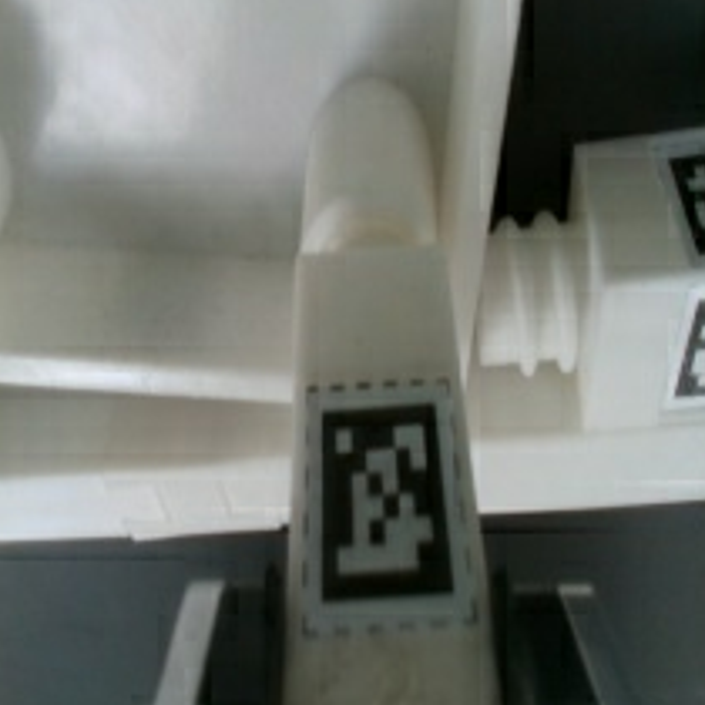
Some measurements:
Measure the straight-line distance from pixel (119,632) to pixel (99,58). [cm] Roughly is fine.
Roughly 20 cm.

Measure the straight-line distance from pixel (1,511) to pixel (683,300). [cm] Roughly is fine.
Roughly 20 cm.

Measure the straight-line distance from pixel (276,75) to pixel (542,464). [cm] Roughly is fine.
Roughly 9 cm.

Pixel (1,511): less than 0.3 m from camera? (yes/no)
yes

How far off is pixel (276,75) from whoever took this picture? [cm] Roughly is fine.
Its depth is about 13 cm.

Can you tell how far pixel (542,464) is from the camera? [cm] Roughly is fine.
Depth: 15 cm.

